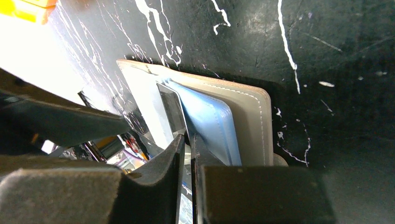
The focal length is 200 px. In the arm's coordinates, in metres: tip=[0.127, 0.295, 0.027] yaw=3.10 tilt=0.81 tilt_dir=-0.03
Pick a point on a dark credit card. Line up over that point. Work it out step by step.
Dark credit card: pixel (169, 105)
Going straight down, the gripper lands at: (187, 137)
Offset right in the image ≈ -0.026 m
Offset up in the image ≈ 0.012 m
Image right, in the arm's axes = (cos(yaw), sin(yaw)) = (cos(3.10), sin(3.10)) = (-0.999, 0.042)
Image up, in the arm's axes = (-sin(yaw), cos(yaw)) = (-0.042, -0.999)
Move = offset right * image right + offset up * image up = -0.026 * (-0.999, 0.042) + 0.012 * (-0.042, -0.999) = (0.025, -0.013) m
Target = tip + move = (0.127, 0.295) + (0.025, -0.013) = (0.152, 0.282) m
Length of the move = sqrt(0.025^2 + (-0.013)^2) = 0.028 m
Lined up already (within 0.02 m)? 0.028 >= 0.02, so no
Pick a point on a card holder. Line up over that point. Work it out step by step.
Card holder: pixel (253, 107)
Going straight down, the gripper lands at: (187, 137)
Offset right in the image ≈ 0.037 m
Offset up in the image ≈ 0.056 m
Image right, in the arm's axes = (cos(yaw), sin(yaw)) = (cos(3.10), sin(3.10)) = (-0.999, 0.042)
Image up, in the arm's axes = (-sin(yaw), cos(yaw)) = (-0.042, -0.999)
Move = offset right * image right + offset up * image up = 0.037 * (-0.999, 0.042) + 0.056 * (-0.042, -0.999) = (-0.039, -0.054) m
Target = tip + move = (0.127, 0.295) + (-0.039, -0.054) = (0.088, 0.241) m
Length of the move = sqrt((-0.039)^2 + (-0.054)^2) = 0.067 m
Lined up already (within 0.02 m)? 0.067 >= 0.02, so no
